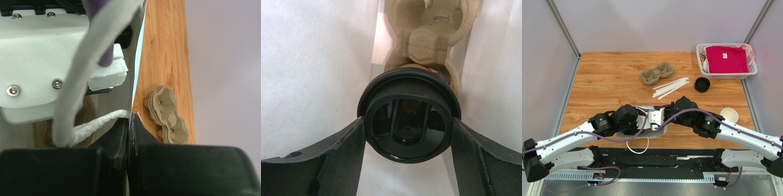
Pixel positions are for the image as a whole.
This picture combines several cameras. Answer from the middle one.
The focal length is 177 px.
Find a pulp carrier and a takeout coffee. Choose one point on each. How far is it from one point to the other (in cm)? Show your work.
Pulp carrier: at (430, 41), depth ≈ 18.8 cm
Takeout coffee: at (409, 95), depth ≈ 12.1 cm
Difference in the image plane ≈ 6.3 cm
Depth difference = 18.8 - 12.1 = 6.7 cm
Straight-line distance = sqrt(difference in the image plane^2 + depth difference^2) = sqrt(6.3^2 + 6.7^2) = 9.2 cm
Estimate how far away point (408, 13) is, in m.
0.20
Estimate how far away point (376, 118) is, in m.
0.14
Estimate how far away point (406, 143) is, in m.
0.14
